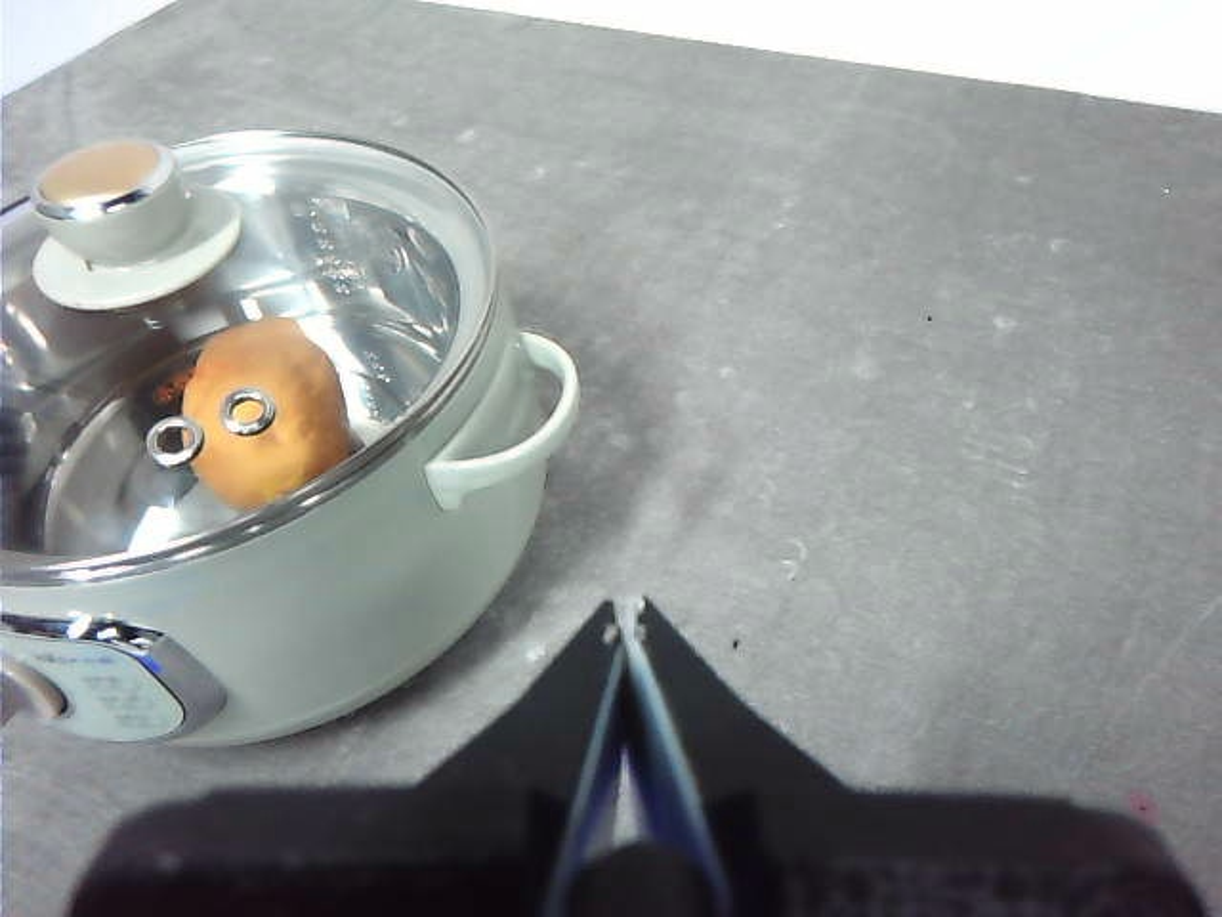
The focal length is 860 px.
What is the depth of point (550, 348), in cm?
31.6
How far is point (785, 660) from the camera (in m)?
0.363
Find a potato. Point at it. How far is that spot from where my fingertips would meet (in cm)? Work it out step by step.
Where the fingertips would meet: at (625, 621), depth ≈ 13.4 cm
Potato: at (264, 436), depth ≈ 32.9 cm
Ahead = object depth − fingertip depth = 32.9 − 13.4 = 19.5 cm
Right of the fingertips ≈ -13.8 cm
Down from the fingertips ≈ -3.3 cm
Straight-line distance = √(ahead² + right² + down²) = √(19.5² + (-13.8)² + (-3.3)²) = 24.1 cm
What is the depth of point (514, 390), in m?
0.321
